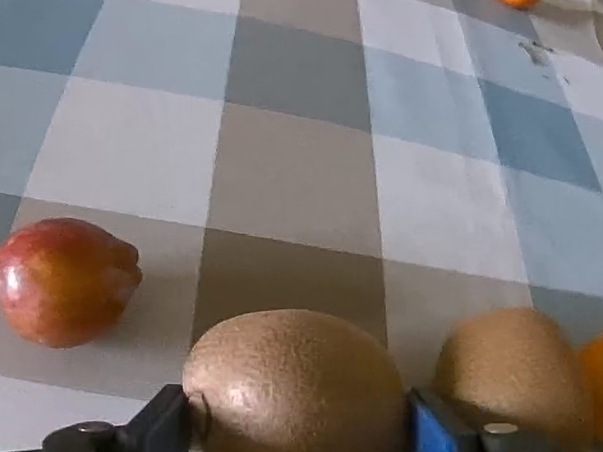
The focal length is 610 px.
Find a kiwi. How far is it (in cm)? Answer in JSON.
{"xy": [296, 406], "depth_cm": 12.0}
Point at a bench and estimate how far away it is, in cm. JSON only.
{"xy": [213, 90], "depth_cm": 24.0}
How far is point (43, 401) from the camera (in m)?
0.155
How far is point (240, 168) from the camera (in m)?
0.220
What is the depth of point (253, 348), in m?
0.127
